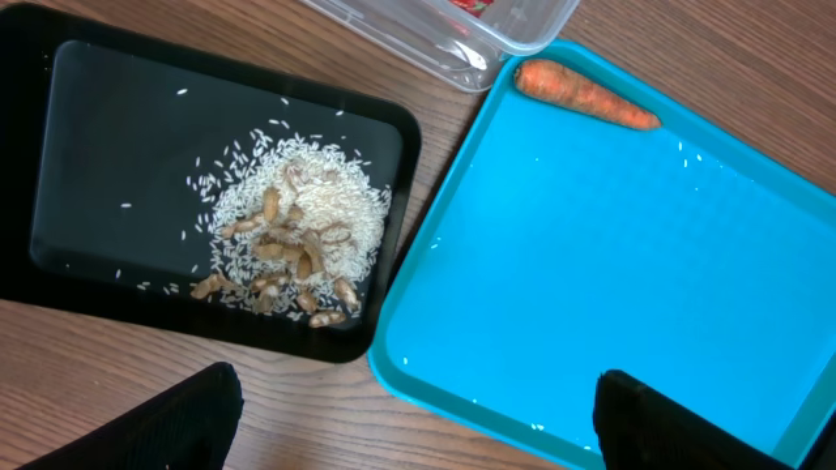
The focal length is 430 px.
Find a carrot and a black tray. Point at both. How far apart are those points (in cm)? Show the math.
Carrot: at (584, 97), depth ≈ 30.5 cm
Black tray: at (79, 196), depth ≈ 30.4 cm
Gap across the image ≈ 37.2 cm
Depth gap = 30.5 - 30.4 = 0.1 cm
Total distance = √(gap across the image² + depth gap²) = √(37.2² + 0.1²) = 37.2 cm
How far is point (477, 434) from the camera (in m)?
0.368
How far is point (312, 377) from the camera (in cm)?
34.5
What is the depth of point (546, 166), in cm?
33.3
